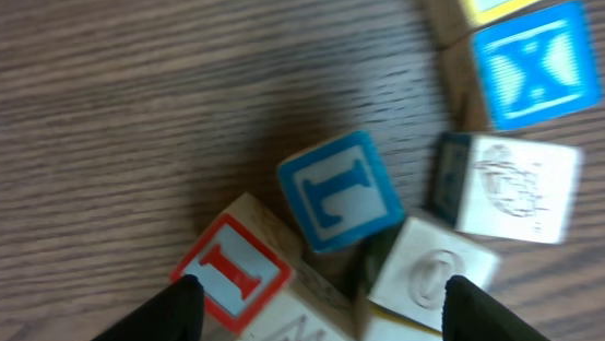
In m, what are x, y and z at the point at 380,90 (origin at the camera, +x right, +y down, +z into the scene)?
(0.029, -0.030, 0.129)

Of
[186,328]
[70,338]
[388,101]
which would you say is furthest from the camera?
[70,338]

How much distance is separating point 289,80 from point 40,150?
0.10m

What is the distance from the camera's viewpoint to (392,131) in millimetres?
131

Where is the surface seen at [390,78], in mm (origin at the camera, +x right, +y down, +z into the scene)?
(32, -34, 128)

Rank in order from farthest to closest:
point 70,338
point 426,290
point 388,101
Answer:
point 70,338 → point 388,101 → point 426,290

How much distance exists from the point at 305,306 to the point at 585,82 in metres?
0.10

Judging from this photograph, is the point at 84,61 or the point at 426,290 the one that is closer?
the point at 426,290

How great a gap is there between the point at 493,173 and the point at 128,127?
0.427 feet

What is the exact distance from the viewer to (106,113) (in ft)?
0.46

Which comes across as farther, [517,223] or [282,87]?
[282,87]

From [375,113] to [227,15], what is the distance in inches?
2.56

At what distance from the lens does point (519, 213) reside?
10.2cm

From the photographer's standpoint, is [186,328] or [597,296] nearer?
[186,328]

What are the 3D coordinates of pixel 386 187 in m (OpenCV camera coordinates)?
(0.025, 0.005, 0.103)

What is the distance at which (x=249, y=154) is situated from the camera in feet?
0.45

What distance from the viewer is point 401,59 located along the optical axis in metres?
0.13

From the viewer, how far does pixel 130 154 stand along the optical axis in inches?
5.55

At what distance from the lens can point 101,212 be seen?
0.14 meters

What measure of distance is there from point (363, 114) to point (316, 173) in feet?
0.13

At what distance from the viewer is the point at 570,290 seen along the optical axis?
0.437 ft

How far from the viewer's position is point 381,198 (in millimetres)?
104

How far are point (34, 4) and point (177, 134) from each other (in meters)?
0.07
